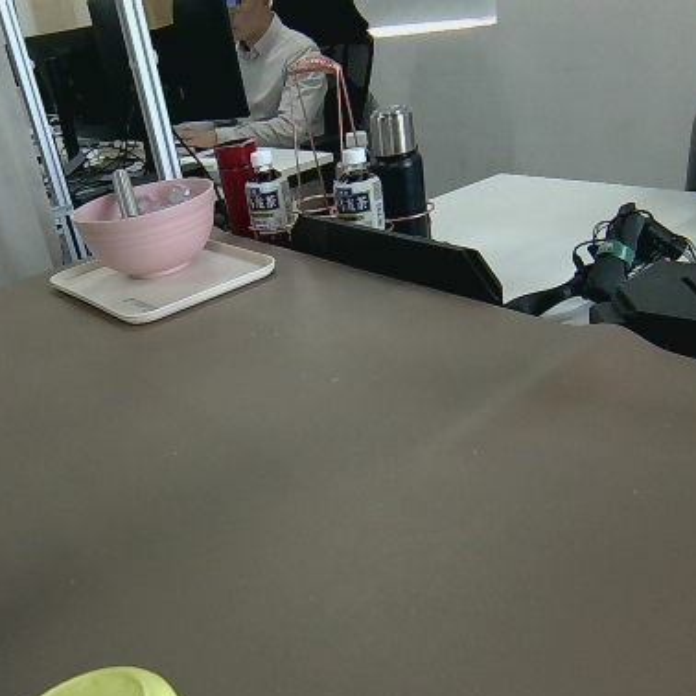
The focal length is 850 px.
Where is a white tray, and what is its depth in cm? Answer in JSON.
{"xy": [220, 267], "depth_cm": 113.0}
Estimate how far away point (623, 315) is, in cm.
75.2
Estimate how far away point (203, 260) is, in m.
1.178
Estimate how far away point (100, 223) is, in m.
1.088
